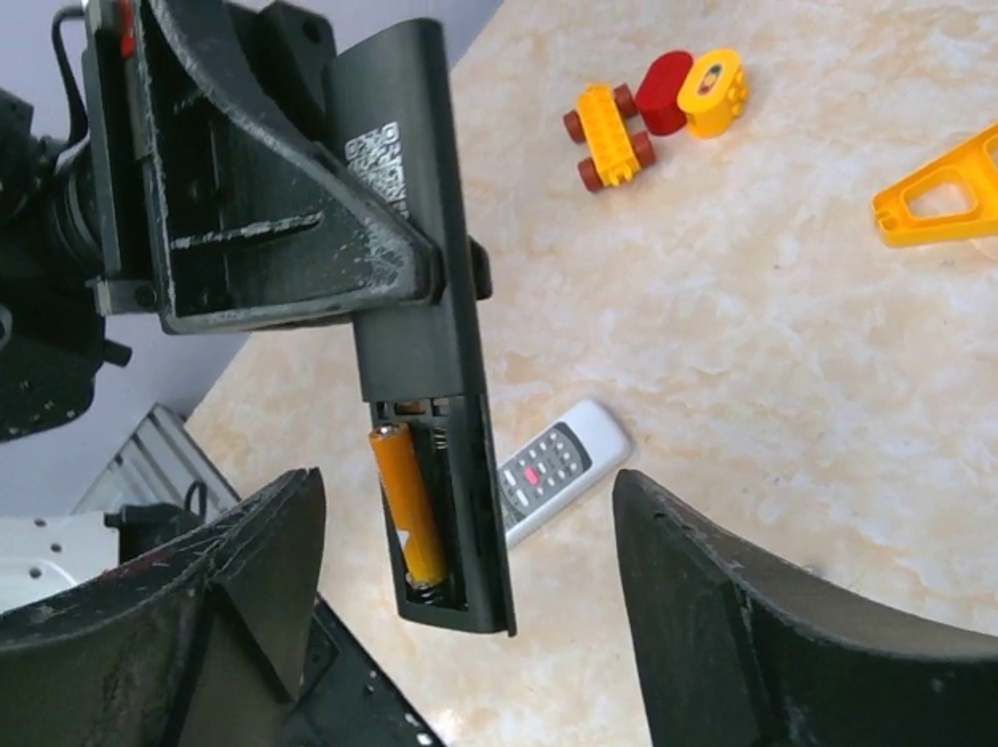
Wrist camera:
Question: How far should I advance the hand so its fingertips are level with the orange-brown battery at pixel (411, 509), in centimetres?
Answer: approx. 0.7 centimetres

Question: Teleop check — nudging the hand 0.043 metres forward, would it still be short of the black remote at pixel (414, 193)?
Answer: yep

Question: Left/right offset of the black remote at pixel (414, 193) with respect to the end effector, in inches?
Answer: 0.5 inches to the left

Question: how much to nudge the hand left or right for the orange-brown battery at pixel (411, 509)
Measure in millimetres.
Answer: 14 millimetres to the left

